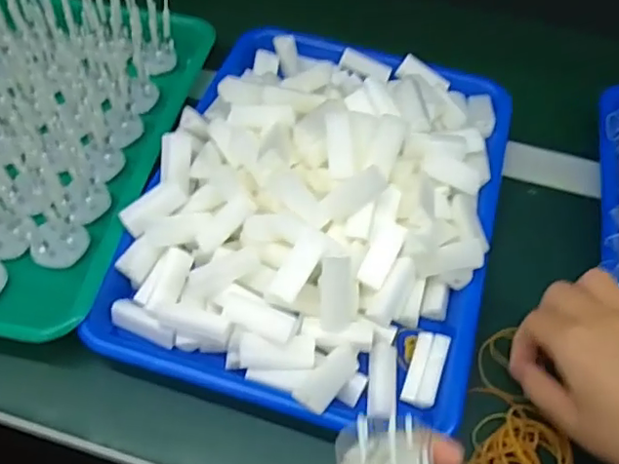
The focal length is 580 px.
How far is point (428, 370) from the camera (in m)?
0.36
